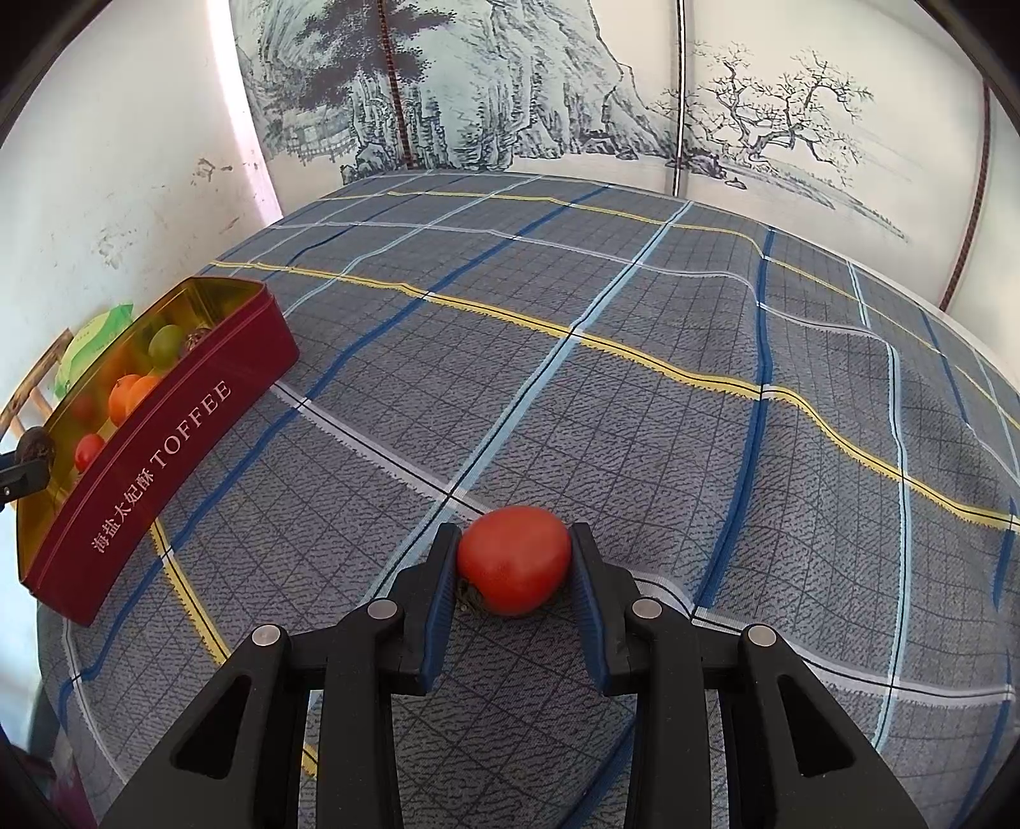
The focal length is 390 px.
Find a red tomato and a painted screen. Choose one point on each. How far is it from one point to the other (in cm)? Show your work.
Red tomato: at (513, 560), depth ≈ 10.3 cm
Painted screen: at (573, 96), depth ≈ 43.2 cm
Gap in the image plane ≈ 55.5 cm
Depth gap = 43.2 − 10.3 = 32.9 cm
Total distance = √(gap in the image plane² + depth gap²) = √(55.5² + 32.9²) = 64.5 cm
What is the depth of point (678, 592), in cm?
11.3
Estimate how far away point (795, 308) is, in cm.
22.0
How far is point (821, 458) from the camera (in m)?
0.136
